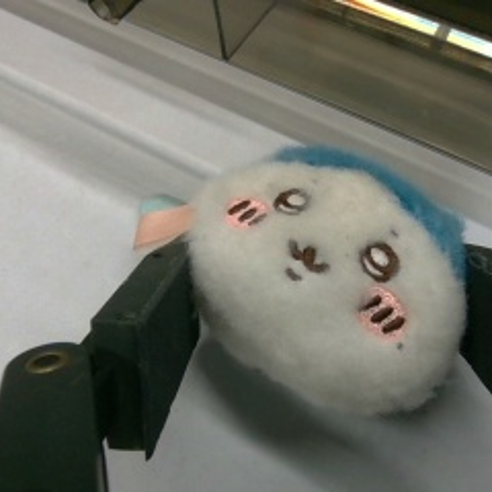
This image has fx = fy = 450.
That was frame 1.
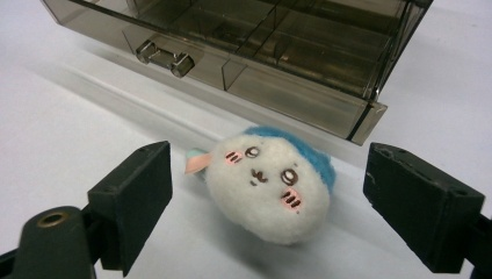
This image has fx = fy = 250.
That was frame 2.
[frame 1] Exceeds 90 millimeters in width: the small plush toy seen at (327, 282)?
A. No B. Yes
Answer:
A
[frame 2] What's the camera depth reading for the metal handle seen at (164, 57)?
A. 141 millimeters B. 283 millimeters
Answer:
A
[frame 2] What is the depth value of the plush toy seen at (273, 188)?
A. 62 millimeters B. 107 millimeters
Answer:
B
